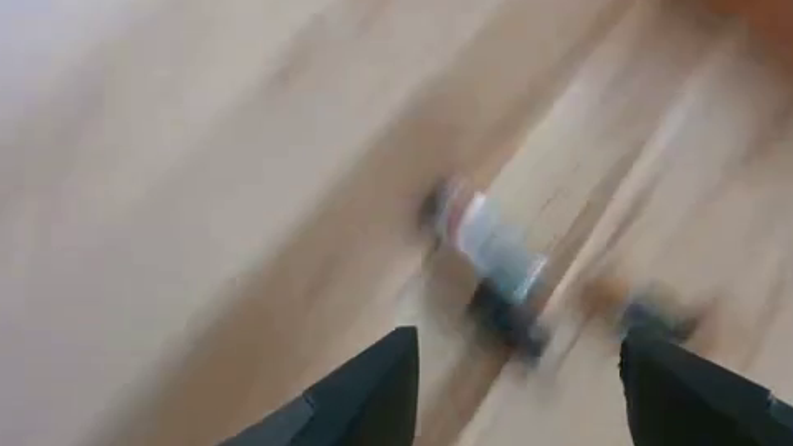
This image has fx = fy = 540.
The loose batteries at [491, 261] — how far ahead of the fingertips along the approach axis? 98 mm
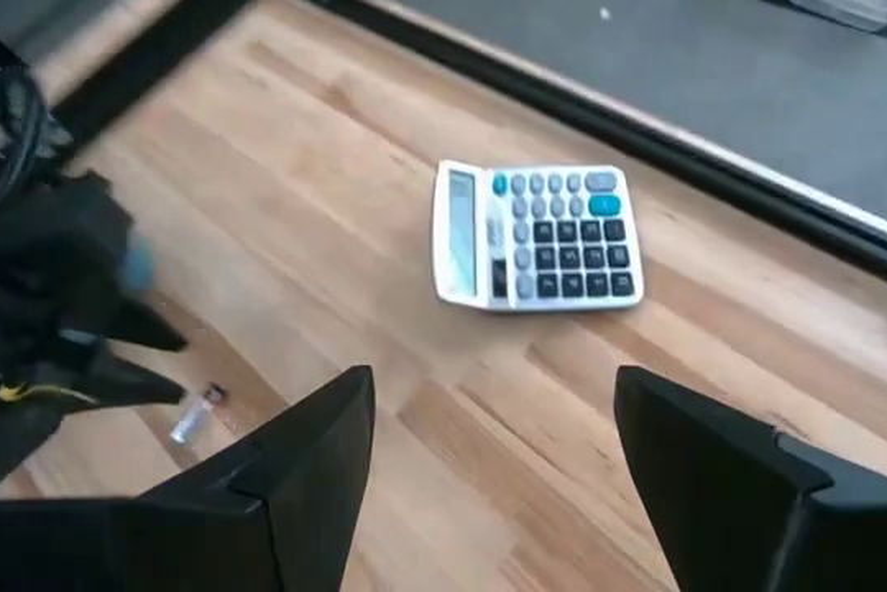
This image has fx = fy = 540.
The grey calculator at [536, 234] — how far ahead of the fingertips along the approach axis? 283 mm
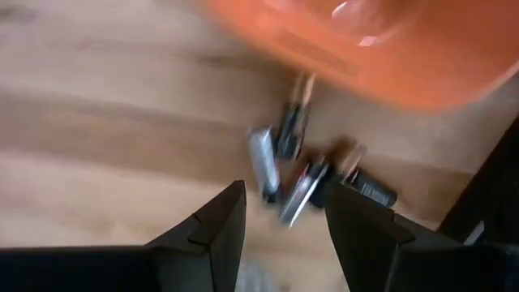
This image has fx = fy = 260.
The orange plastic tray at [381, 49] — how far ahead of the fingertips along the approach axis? 35 mm
